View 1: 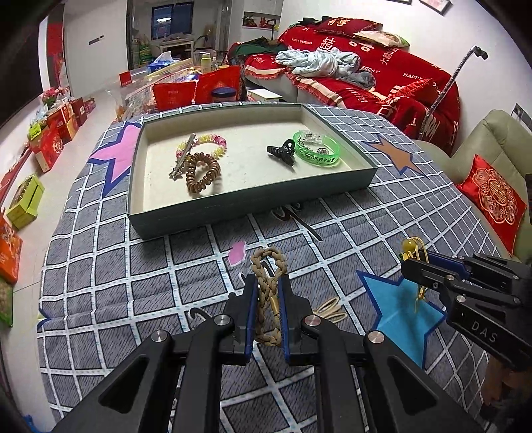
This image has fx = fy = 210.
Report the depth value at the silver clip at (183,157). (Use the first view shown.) 22.3 centimeters.
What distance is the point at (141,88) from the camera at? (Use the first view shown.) 45.2 centimeters.
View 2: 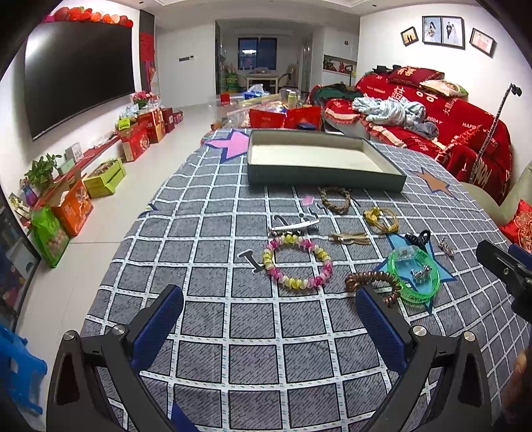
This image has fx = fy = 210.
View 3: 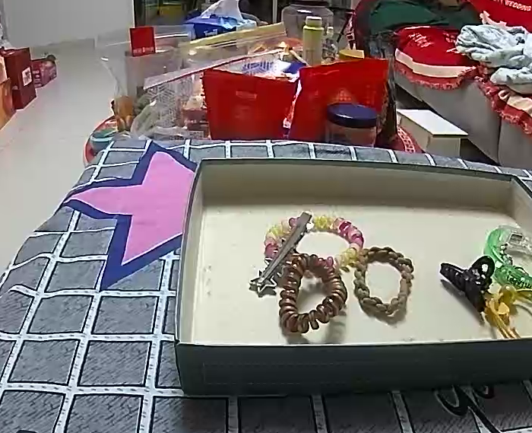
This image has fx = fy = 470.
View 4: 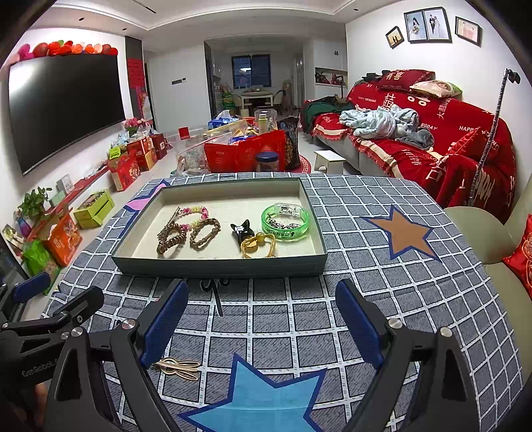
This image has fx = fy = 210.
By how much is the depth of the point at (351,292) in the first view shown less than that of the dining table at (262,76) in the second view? 443.7 centimeters.
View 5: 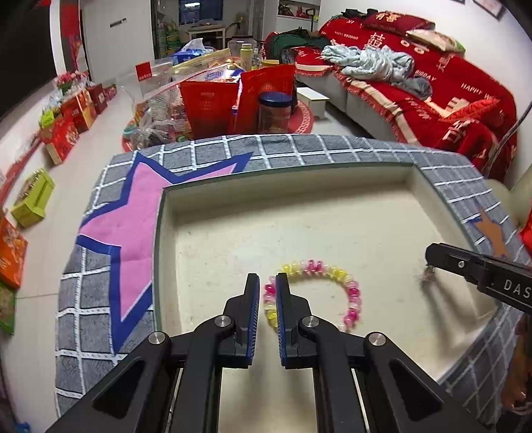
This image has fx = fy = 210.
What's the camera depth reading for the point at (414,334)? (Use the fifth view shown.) 12.3 centimeters.
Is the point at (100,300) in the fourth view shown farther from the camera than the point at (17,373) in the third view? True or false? False.
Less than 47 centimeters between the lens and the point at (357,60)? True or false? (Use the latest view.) False.
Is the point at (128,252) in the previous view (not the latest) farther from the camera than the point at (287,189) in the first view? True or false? True.
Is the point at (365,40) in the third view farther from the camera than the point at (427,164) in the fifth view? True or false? True.
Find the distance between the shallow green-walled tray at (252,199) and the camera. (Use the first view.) 18.8 centimeters.
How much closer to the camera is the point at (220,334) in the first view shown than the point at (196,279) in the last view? 8.1 centimeters.
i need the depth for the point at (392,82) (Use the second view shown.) 165.5 centimeters.
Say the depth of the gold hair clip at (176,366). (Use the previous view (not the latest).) 15.3 centimeters.
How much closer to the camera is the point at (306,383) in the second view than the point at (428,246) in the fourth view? 13.6 centimeters.
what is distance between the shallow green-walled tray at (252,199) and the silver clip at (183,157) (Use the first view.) 11.3 centimeters.
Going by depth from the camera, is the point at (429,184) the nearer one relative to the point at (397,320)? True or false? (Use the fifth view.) False.
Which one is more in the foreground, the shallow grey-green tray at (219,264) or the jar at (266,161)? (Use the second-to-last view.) The shallow grey-green tray.
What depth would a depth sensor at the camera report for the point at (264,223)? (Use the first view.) 19.9 centimeters.
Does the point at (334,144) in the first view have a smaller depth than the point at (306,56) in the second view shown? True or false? True.
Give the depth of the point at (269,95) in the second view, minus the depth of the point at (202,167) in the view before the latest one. 16.8 centimeters.
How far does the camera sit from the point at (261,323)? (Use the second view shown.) 15.8 centimeters.
